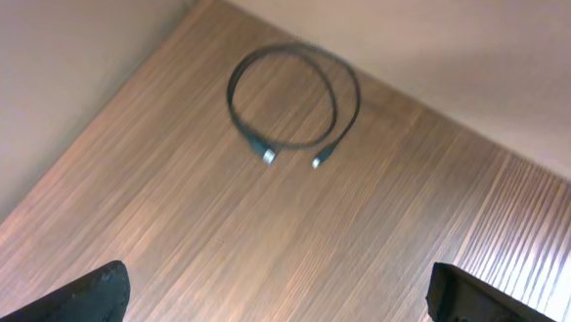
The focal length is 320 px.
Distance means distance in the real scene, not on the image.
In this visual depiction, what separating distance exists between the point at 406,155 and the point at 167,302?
13.73 inches

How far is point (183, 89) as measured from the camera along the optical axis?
46.2cm

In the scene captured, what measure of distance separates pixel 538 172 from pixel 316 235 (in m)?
0.289

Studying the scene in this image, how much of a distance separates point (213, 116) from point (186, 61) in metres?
0.105

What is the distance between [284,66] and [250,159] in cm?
14.8

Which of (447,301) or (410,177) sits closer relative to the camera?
(447,301)

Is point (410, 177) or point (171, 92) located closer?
point (410, 177)

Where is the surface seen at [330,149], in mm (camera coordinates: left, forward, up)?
(-60, 420, 15)

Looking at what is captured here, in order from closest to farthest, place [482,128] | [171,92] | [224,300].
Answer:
[224,300], [482,128], [171,92]

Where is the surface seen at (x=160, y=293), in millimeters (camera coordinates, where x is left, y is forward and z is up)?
(151, 380, -160)

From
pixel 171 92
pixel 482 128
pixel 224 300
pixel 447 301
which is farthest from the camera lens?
pixel 171 92

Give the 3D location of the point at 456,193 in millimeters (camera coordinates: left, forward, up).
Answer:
(-213, 394, -40)

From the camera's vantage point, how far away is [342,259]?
37.9 centimetres

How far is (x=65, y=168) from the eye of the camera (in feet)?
1.428

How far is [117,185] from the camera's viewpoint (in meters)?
0.424

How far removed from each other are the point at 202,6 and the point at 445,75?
377 millimetres

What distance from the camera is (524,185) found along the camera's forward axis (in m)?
0.392

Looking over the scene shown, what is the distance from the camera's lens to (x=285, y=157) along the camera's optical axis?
422 millimetres

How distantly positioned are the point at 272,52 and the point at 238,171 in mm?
188

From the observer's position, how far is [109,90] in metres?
0.472

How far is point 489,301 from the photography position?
0.071 m

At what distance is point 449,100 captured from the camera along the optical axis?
15.51 inches

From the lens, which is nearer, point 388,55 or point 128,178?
point 388,55
